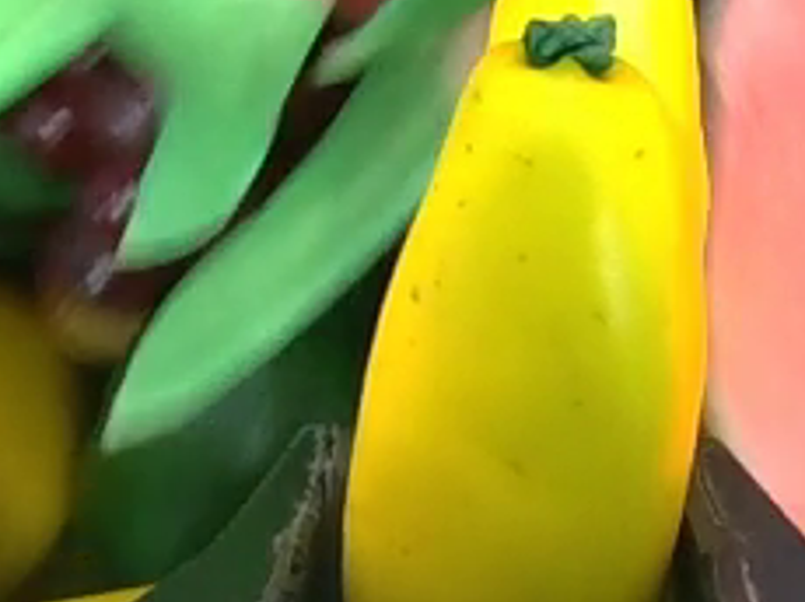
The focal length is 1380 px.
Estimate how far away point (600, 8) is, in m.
0.112
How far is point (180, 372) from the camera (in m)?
0.197
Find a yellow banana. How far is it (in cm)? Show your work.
Position in the image: (533, 369)
Endpoints: (355, 438), (684, 485)
Size in pixels = sqrt((684 - 355)^2 + (485 - 438)^2) = 332 px
Real size: about 2.6 cm
Depth = focal length * real size / size in pixels = 1380 * 2.6 / 332 = 10.8 cm
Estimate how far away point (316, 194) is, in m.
0.199
